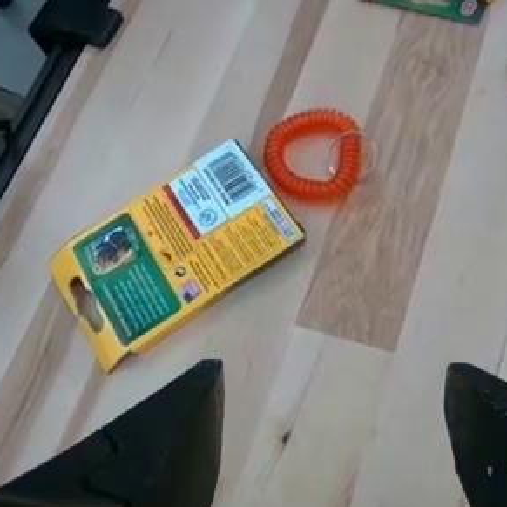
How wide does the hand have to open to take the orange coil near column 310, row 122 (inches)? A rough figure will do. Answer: Around 2 in.
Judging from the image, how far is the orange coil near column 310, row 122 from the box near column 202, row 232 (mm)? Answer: Around 81 mm.
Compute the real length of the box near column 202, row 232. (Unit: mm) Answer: Around 112 mm.
